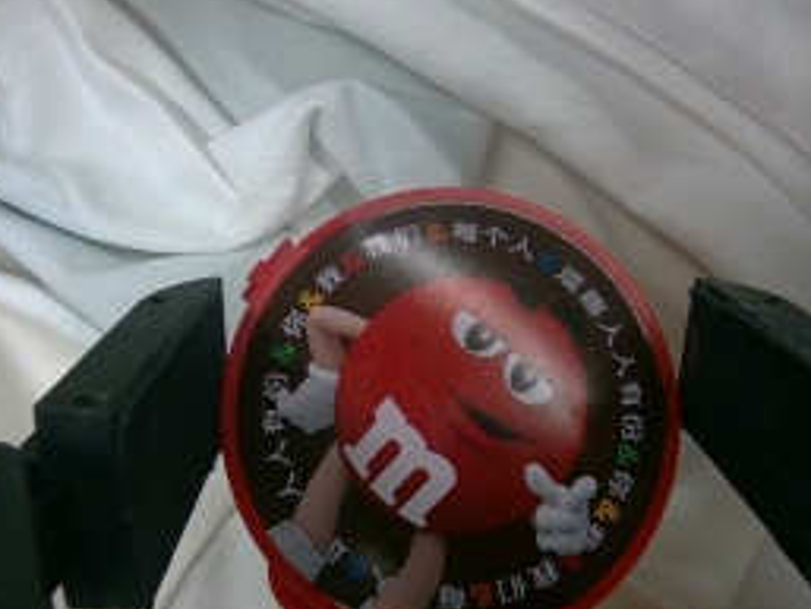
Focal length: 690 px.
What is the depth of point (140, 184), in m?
0.168
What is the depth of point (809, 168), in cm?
10.4
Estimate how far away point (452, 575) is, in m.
0.090
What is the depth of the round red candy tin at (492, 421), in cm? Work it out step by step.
Real size ≈ 5.3 cm
Opposite edges: (225, 421), (676, 421)
Apparent size = 676 - 225 = 451 px
Depth = focal length · real size / apparent size = 690 · 5.3 / 451 = 8.1 cm
